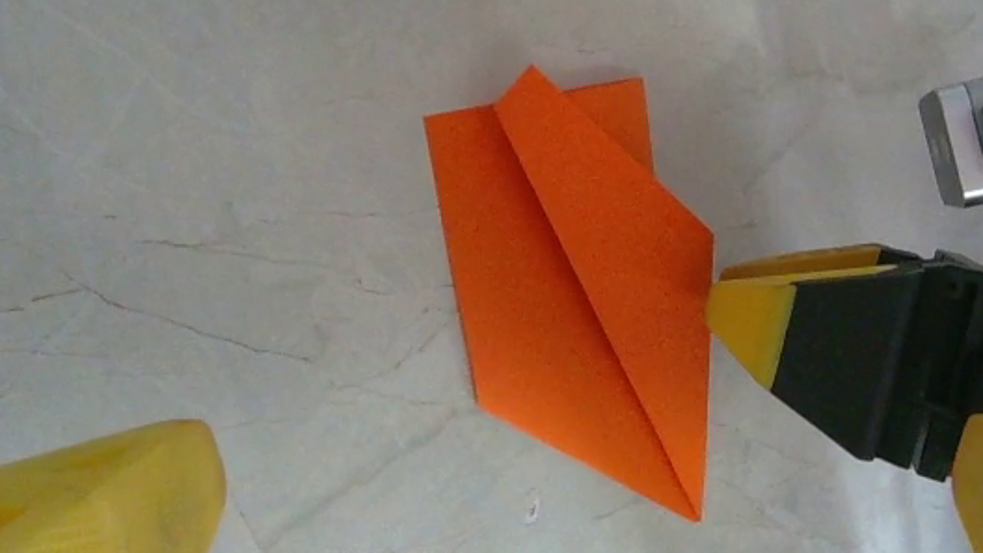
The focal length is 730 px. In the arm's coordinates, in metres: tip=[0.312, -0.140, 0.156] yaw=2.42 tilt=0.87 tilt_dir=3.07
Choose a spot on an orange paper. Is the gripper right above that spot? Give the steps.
Orange paper: pixel (579, 263)
Going straight down, the gripper lands at: (231, 327)
Gap right in the image ≈ 0.110 m
Gap up in the image ≈ 0.010 m
Image right, in the arm's axes = (cos(yaw), sin(yaw)) = (cos(2.42), sin(2.42)) = (-0.751, 0.661)
Image up, in the arm's axes = (-sin(yaw), cos(yaw)) = (-0.661, -0.751)
Move = gap right · image right + gap up · image up = 0.110 · (-0.751, 0.661) + 0.010 · (-0.661, -0.751) = (-0.089, 0.065) m
New position = tip + move = (0.312, -0.140) + (-0.089, 0.065) = (0.223, -0.075) m
Length of the move = √((-0.089)² + 0.065²) = 0.110 m
Lined up (within 0.02 m)? 0.110 ≥ 0.02, so no
